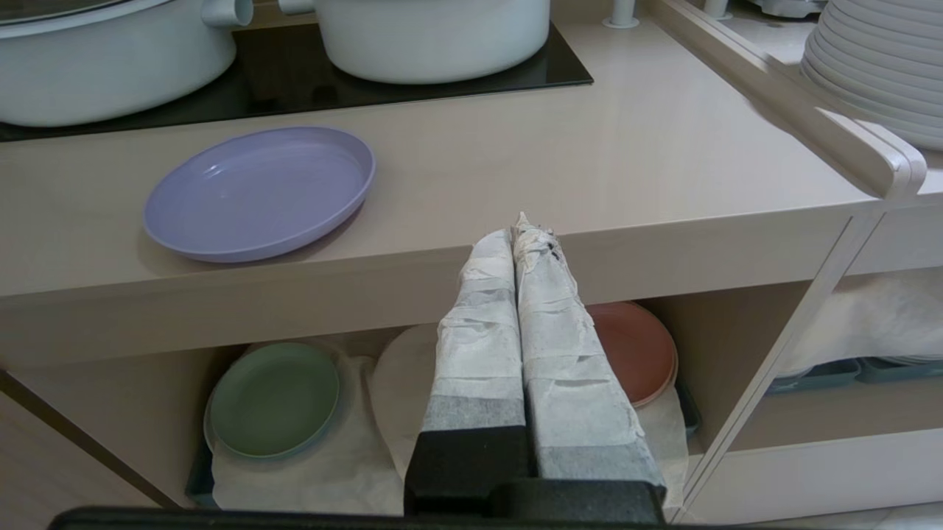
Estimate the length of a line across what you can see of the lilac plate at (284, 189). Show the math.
Real size ≈ 19.2 cm
Edge pixels: (144, 222), (374, 169)
Size in pixels = sqrt((374 - 144)^2 + (222 - 169)^2) = 236 px
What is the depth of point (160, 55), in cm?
55.6
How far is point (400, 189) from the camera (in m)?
0.43
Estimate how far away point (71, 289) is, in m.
0.35
